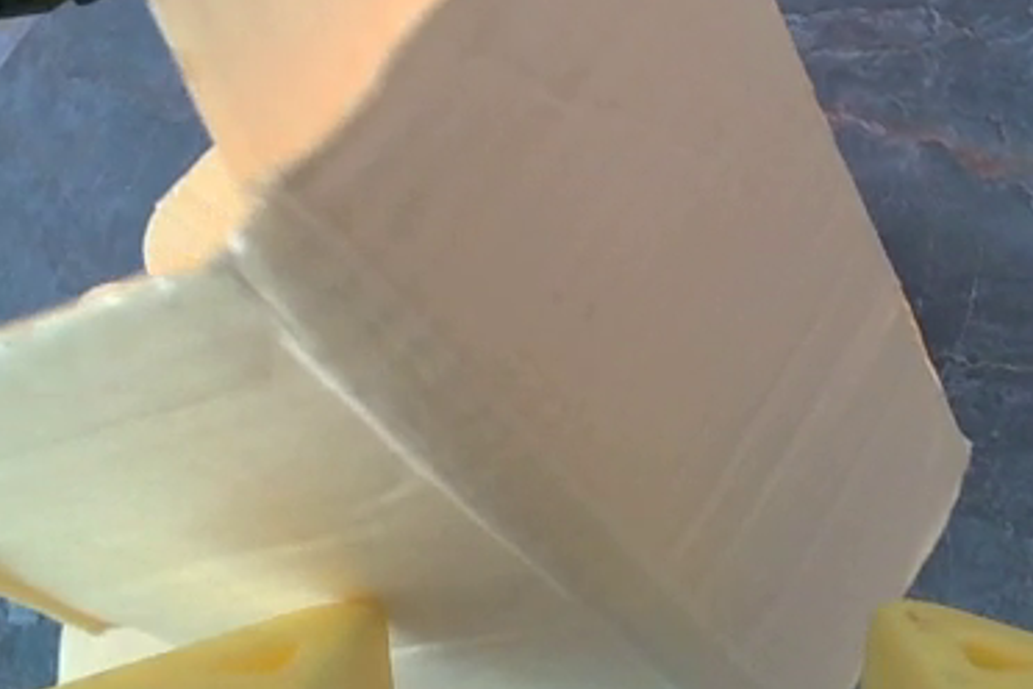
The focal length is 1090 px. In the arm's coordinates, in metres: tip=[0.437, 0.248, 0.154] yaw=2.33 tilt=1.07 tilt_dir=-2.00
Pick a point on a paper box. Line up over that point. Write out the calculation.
Paper box: at (465, 393)
Going straight down, the gripper lands at: (626, 652)
Gap right in the picture ≈ 0.007 m (as if seen from straight overhead; perspective puts the point's pixel left of the landing spot)
Gap up in the picture ≈ 0.012 m
Picture right, in the arm's axes = (cos(yaw), sin(yaw)) = (cos(2.33), sin(2.33)) = (-0.688, 0.725)
Picture up, in the arm's axes = (-sin(yaw), cos(yaw)) = (-0.725, -0.688)
Move = gap right × picture right + gap up × picture up = 0.007 × (-0.688, 0.725) + 0.012 × (-0.725, -0.688) = (-0.014, -0.003) m
New position = tip + move = (0.437, 0.248) + (-0.014, -0.003) = (0.423, 0.245) m
Length of the move = √((-0.014)² + (-0.003)²) = 0.014 m
Lined up to begin with (within 0.02 m)? 0.014 < 0.02, so yes
